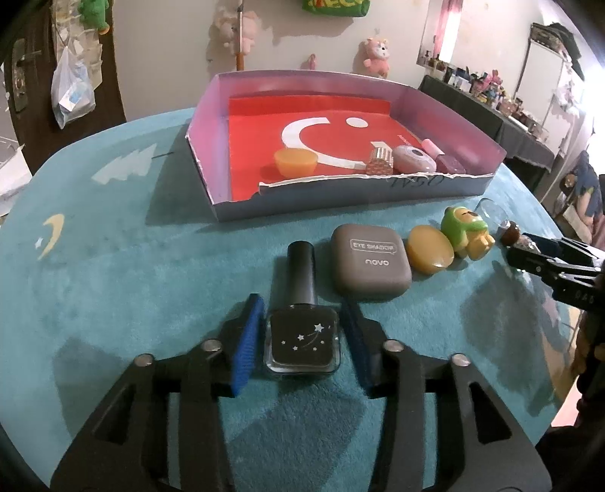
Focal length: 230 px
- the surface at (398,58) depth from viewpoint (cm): 98.9
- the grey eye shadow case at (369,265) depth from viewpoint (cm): 12.6
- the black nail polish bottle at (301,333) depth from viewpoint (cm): 9.6
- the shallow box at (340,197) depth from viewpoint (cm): 16.1
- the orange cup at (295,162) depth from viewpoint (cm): 17.7
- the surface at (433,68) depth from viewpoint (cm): 101.2
